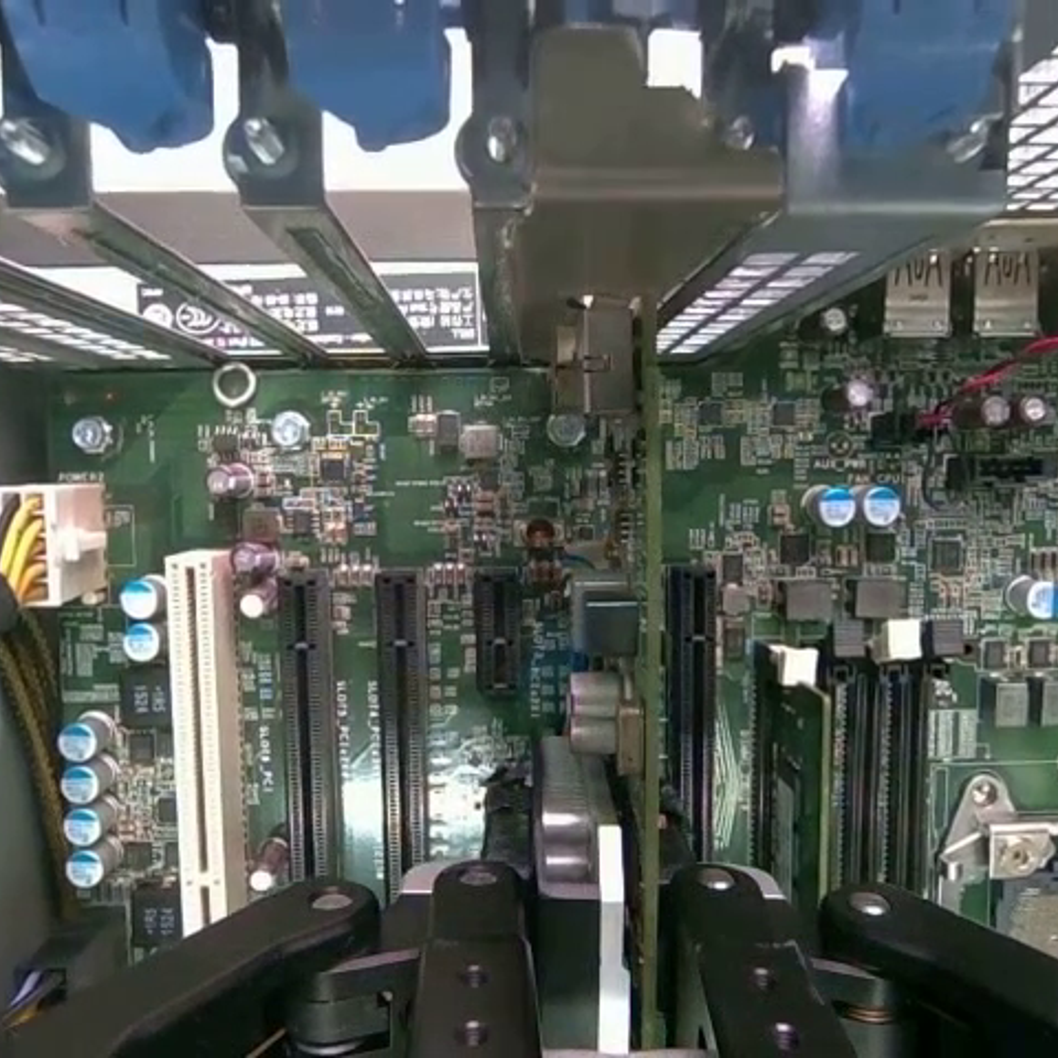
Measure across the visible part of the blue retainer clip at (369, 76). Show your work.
Physical size ≈ 1.2 cm
Edge pixels: (294, 76), (450, 76)
Size in the image = 450 - 294 = 156 px
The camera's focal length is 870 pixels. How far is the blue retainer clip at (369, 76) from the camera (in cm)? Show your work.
Depth = focal length * physical size / size in the image = 870 * 1.2 / 156 = 6.7 cm
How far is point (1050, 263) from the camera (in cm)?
16.8
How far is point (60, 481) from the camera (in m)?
0.18
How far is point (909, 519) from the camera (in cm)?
18.9
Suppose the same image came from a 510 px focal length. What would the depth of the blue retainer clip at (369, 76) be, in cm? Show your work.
Depth = focal length * physical size / size in the image = 510 * 1.2 / 156 = 3.9 cm
